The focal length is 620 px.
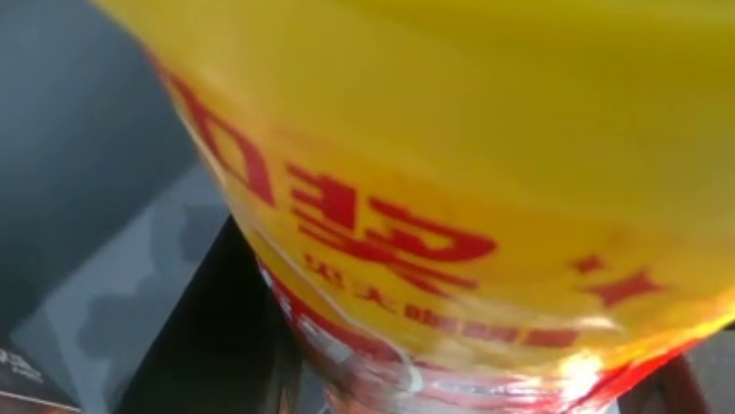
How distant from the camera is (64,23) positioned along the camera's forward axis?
32.6 centimetres

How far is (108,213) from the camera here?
28.5 cm

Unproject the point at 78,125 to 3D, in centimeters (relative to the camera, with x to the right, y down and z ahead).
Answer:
(-14.0, -4.0, 30.3)

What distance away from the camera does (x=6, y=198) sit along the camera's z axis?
28.8cm

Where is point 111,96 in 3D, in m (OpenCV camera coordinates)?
(-0.126, -0.055, 0.309)

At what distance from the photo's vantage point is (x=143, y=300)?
0.27 metres

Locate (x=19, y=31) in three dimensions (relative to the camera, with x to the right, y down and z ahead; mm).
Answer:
(-181, -92, 324)

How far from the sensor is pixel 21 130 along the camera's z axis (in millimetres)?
301

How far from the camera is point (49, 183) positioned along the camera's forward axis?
291mm

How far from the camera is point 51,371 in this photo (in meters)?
0.26

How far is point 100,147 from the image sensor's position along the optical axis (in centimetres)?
29.8

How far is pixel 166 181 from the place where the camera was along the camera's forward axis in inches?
11.50
